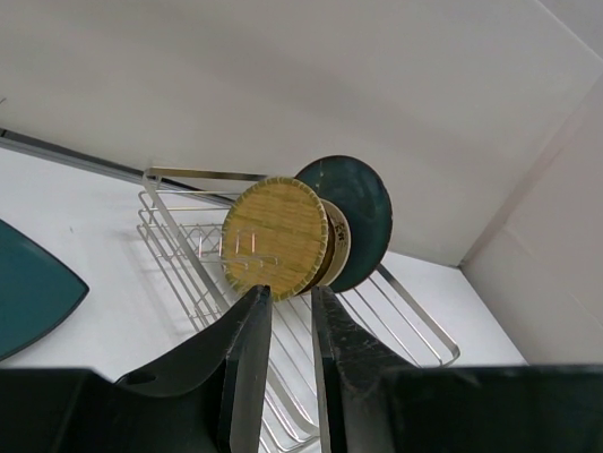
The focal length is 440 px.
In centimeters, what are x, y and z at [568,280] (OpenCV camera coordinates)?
(55.5, 11.2, 90.3)

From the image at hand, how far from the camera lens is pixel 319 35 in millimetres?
712

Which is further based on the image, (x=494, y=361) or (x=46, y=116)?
(x=494, y=361)

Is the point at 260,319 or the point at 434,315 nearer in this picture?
the point at 260,319

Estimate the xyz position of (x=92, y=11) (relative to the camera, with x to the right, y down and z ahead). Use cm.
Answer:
(-28.6, -29.2, 61.4)

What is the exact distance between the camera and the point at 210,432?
6.4 centimetres

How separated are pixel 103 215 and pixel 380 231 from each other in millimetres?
396

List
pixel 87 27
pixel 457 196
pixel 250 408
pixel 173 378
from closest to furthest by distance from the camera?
pixel 173 378 → pixel 250 408 → pixel 87 27 → pixel 457 196

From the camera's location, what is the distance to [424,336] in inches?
31.01

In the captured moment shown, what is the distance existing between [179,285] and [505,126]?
731 millimetres

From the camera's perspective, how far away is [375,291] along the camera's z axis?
0.831 meters

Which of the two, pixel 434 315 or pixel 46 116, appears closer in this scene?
pixel 46 116

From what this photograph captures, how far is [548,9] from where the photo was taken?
0.788 meters

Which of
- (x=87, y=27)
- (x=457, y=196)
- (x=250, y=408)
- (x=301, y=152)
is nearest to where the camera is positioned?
(x=250, y=408)

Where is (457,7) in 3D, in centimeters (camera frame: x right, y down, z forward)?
(26.0, -36.4, 74.3)

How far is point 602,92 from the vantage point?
922mm

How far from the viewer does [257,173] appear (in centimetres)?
83.6

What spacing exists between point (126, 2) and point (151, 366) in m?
0.667

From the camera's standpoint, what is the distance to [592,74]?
90.0 cm

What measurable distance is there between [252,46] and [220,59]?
5.4 centimetres

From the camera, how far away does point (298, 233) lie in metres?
0.602

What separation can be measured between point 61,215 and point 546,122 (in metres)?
0.943

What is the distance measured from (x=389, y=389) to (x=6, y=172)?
0.715 m
